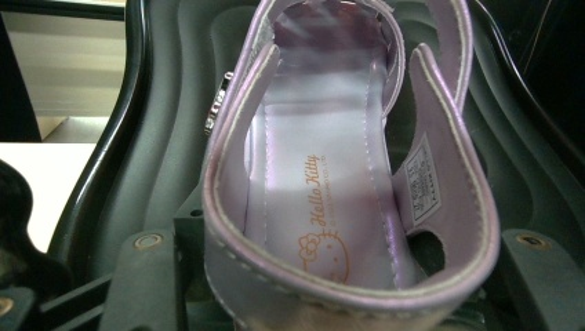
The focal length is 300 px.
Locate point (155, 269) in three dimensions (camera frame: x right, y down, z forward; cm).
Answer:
(-2.8, 2.1, 6.1)

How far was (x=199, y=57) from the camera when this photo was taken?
0.191m

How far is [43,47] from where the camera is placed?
3.379 feet

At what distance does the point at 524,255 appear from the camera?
0.062m

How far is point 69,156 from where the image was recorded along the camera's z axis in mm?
362

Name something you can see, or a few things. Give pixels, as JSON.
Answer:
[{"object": "purple sandal", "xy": [331, 179]}]

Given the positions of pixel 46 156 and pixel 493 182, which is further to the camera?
pixel 46 156

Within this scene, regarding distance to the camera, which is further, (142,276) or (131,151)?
(131,151)

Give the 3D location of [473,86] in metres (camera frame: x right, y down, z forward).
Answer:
(0.132, -0.058, 0.216)

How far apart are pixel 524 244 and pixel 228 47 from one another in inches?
7.53

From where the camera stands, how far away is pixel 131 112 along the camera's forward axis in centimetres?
15.3

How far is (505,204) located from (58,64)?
142.3 cm

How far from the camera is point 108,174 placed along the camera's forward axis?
136 mm

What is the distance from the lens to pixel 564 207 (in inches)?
6.71

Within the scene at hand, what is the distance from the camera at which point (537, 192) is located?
0.173 metres

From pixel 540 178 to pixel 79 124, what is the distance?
5.756ft

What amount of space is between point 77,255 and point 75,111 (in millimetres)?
1562

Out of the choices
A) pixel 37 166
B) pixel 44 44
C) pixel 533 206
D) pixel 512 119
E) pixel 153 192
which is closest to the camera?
pixel 153 192
